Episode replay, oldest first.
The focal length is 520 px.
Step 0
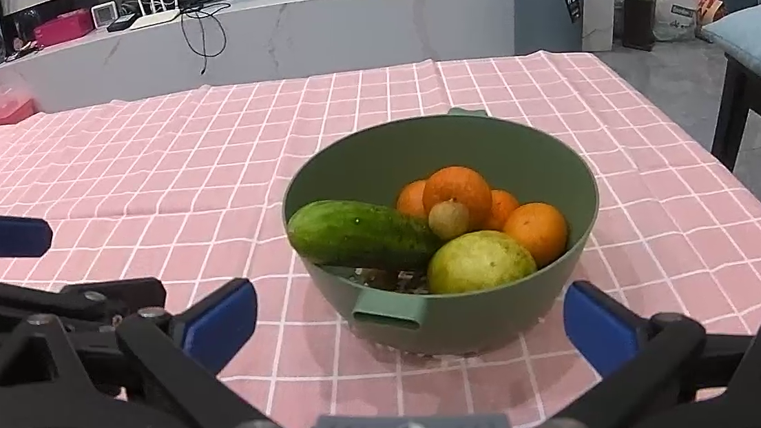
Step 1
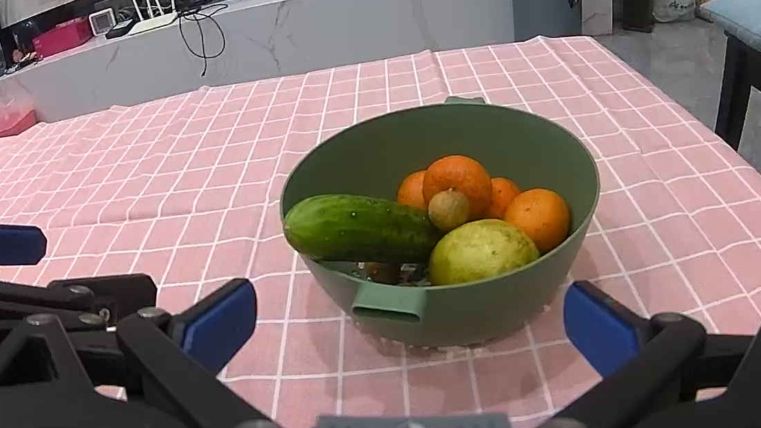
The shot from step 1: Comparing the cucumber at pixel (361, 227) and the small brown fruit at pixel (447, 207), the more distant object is the small brown fruit.
